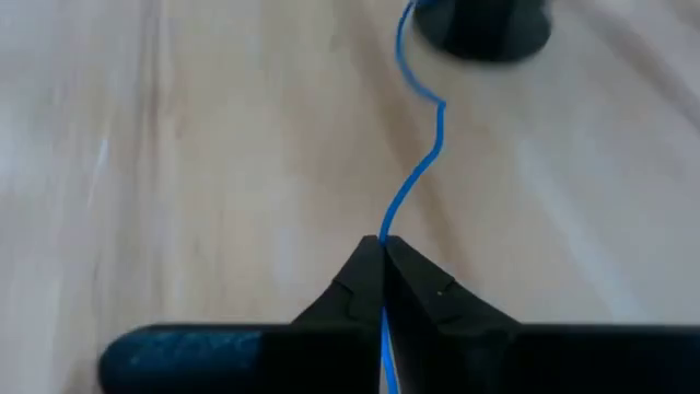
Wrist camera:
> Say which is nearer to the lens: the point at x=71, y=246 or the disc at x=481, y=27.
The point at x=71, y=246, by the look of it.
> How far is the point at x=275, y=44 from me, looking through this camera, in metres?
0.184m, roughly.
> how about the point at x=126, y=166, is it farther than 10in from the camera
No
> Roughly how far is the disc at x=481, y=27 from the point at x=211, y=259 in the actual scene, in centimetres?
Roughly 16.3cm.
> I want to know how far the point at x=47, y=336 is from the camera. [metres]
0.118m from the camera.
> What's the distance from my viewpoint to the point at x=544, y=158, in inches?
Roughly 5.3in.
